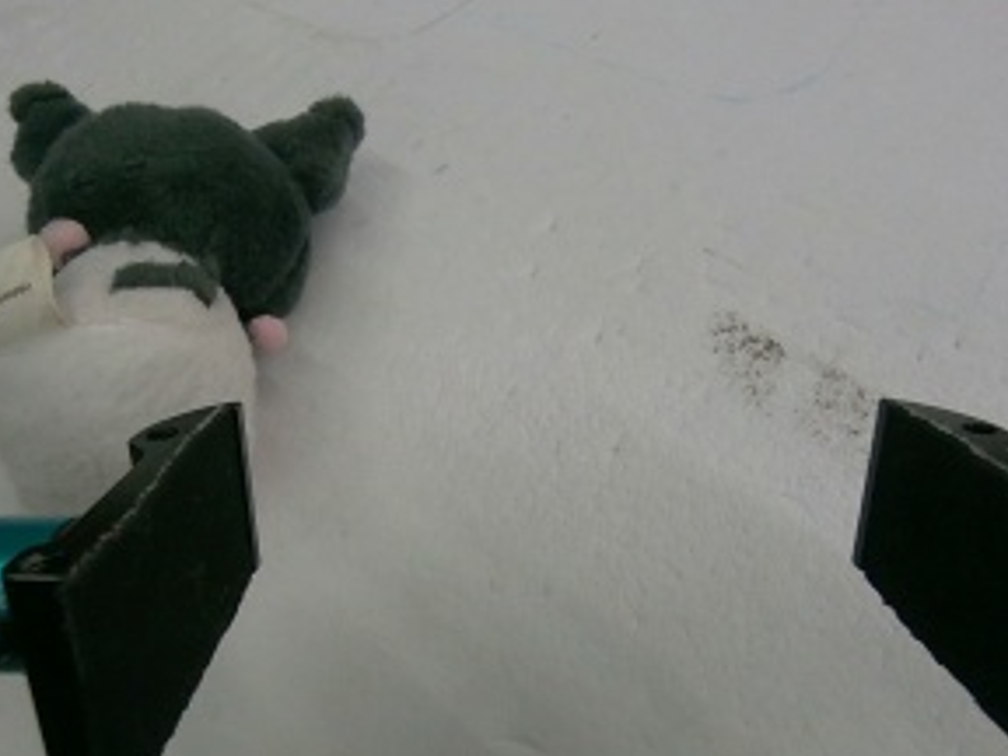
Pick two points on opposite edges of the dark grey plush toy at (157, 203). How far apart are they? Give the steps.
Actual span ≈ 6.3 cm
Opposite edges: (31, 197), (318, 211)
Apparent span = √((318 - 31)² + (211 - 197)²) = 287 px
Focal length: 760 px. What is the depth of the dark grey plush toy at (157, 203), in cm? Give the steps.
Distance = focal length × actual span / apparent span = 760 × 6.3 / 287 = 16.7 cm
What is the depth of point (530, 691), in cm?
14.5
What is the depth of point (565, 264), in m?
0.210
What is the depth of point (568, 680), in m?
0.146
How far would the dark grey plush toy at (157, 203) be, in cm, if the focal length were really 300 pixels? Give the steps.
Distance = focal length × actual span / apparent span = 300 × 6.3 / 287 = 6.6 cm
